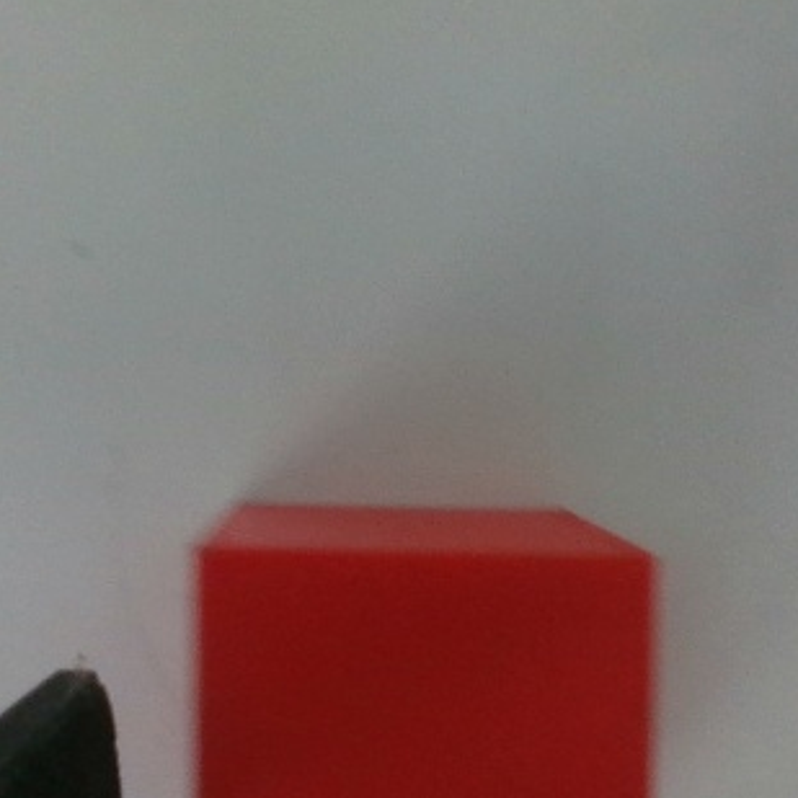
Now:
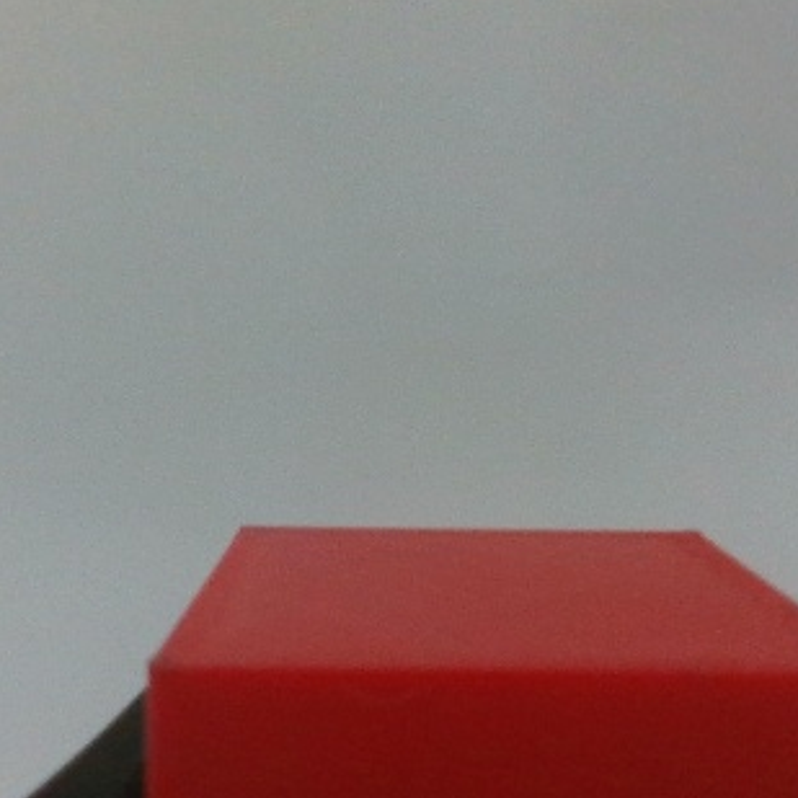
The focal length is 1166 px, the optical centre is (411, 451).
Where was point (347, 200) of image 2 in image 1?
out of view
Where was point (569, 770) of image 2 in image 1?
moved
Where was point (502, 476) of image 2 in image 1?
out of view
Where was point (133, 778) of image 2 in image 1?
on the gripper
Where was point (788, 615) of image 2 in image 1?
on the gripper
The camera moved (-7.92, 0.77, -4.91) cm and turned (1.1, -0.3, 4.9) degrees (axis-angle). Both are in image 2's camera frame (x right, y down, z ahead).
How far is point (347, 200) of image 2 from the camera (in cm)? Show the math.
Match in image 1: out of view, so can't triangulate
Depth by eye: about 21.2 cm
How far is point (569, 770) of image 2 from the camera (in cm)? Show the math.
Match in image 1: it moved, so can't triangulate
Depth by eye: about 7.5 cm
